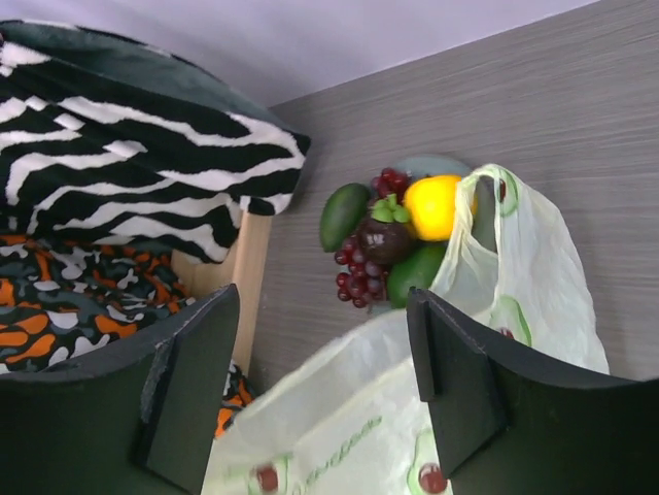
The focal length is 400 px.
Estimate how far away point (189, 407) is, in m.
0.099
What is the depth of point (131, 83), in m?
0.461
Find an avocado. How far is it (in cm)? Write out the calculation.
Location: (344, 210)
Edge pixels: (320, 243), (362, 184)
Size in pixels = sqrt((362 - 320)^2 + (243 - 184)^2) = 72 px
Physical size: about 9.6 cm
Distance from the camera = focal length * physical size / size in pixels = 400 * 9.6 / 72 = 53.3 cm
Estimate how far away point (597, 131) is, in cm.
40.7
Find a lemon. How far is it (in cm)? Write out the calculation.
Location: (428, 196)
Edge pixels: (423, 240), (434, 177)
Size in pixels = sqrt((434 - 423)^2 + (240 - 177)^2) = 64 px
Physical size: about 6.9 cm
Distance from the camera = focal length * physical size / size in pixels = 400 * 6.9 / 64 = 43.1 cm
